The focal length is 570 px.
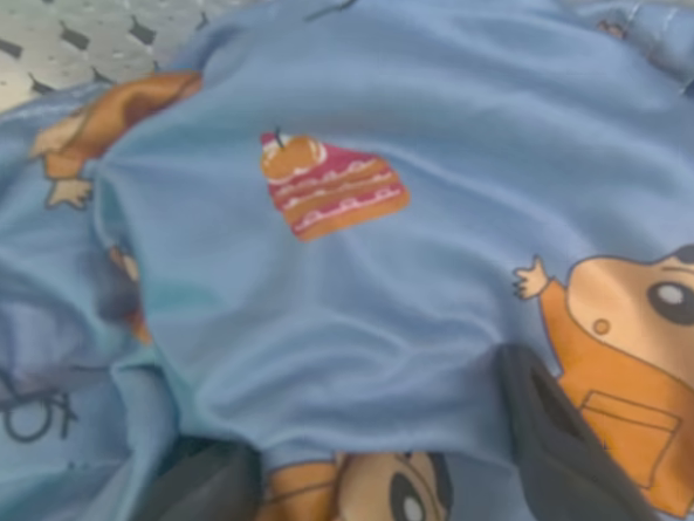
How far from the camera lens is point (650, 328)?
92 millimetres

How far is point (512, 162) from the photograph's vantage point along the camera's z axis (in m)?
0.10

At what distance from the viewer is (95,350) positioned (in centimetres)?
9.5

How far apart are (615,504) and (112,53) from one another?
112 mm

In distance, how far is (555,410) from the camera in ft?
0.27

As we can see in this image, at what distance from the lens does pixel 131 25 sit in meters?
0.10

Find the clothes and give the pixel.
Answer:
[379,249]

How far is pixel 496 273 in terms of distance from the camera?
0.09 m

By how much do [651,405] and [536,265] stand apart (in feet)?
0.10

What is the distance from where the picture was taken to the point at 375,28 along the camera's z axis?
0.10 m

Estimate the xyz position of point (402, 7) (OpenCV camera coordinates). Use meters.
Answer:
(0.009, -0.043, 0.099)

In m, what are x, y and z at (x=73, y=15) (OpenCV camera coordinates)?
(-0.047, -0.042, 0.102)

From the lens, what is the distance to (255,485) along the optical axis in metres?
0.08
